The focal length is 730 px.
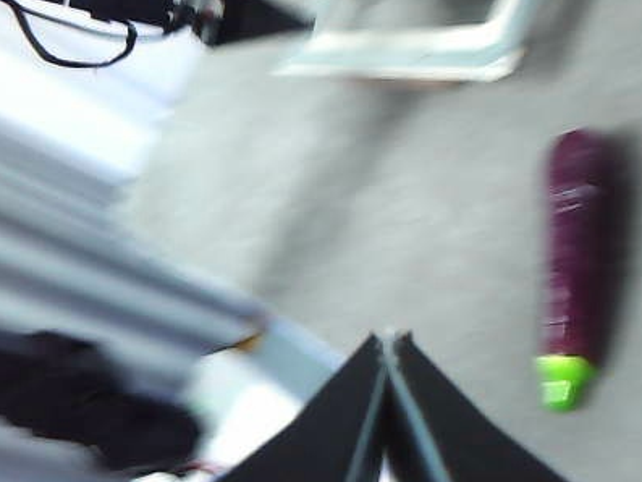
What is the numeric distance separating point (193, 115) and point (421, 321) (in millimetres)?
524

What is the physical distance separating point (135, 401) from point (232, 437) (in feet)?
0.283

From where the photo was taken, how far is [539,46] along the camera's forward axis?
0.527 metres

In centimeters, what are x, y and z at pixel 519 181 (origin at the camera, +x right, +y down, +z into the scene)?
(13.7, -4.1, 49.2)

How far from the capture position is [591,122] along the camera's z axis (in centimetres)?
46.4

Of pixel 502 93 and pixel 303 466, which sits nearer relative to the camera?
pixel 303 466

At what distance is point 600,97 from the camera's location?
1.527ft

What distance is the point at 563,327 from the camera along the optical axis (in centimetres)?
38.8

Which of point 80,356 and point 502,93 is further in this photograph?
point 80,356

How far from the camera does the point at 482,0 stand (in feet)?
1.964

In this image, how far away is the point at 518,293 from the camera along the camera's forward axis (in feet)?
1.506

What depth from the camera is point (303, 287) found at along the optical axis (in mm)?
634

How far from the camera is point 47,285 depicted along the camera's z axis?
1.588 m

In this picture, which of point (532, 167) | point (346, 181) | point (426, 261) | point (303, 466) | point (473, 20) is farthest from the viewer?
point (346, 181)

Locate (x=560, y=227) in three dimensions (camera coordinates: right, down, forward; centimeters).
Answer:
(13.6, -0.8, 40.4)

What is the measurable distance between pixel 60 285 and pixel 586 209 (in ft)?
4.560

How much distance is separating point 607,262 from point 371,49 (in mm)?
310

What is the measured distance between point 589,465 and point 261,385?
316 millimetres

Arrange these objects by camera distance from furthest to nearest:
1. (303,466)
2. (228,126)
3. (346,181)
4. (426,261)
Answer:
(228,126) → (346,181) → (426,261) → (303,466)

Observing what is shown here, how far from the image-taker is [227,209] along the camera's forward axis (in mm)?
783

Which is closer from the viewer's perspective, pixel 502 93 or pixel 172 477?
pixel 502 93

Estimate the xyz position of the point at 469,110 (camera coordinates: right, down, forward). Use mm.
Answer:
(116, -102, 559)

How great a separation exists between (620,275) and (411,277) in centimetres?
16.8
